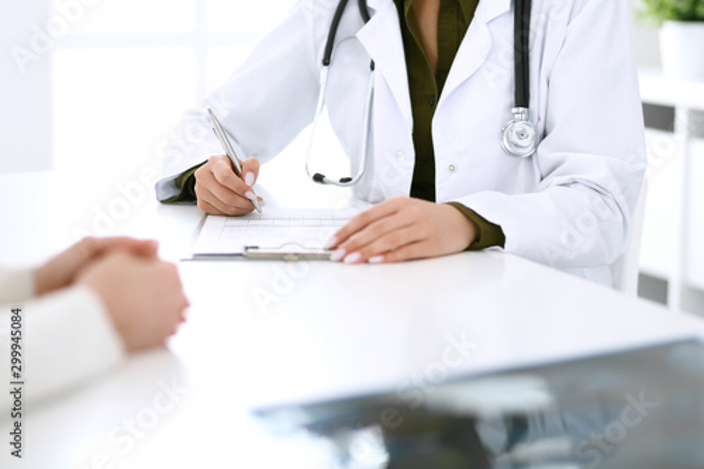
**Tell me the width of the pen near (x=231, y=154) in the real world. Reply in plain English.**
That'd be about 0.01 m.

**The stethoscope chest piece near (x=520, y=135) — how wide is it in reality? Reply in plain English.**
Somewhere near 0.04 m.

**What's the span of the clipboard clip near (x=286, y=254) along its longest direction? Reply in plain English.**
It's about 0.09 m long.

